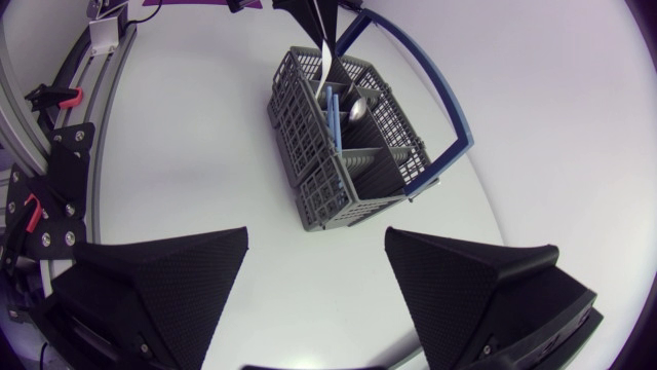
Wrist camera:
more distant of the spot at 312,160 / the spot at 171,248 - The spot at 312,160
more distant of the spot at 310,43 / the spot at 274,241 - The spot at 310,43
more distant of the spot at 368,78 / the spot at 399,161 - The spot at 368,78
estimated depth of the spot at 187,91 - 0.306 metres
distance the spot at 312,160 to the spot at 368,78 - 0.202 metres
